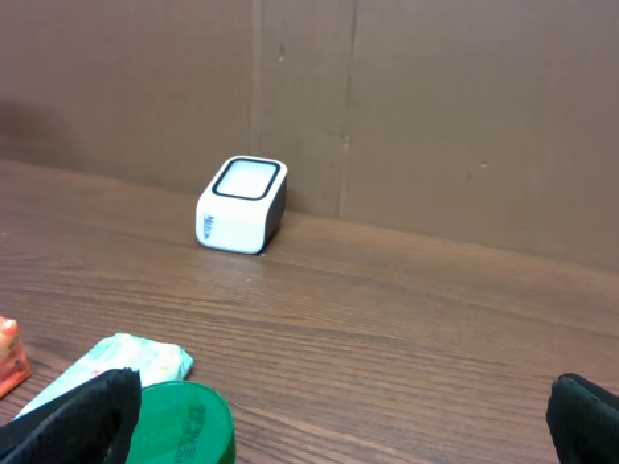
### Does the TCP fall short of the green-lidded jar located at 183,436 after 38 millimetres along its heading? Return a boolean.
True

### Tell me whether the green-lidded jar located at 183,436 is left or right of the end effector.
Hmm, left.

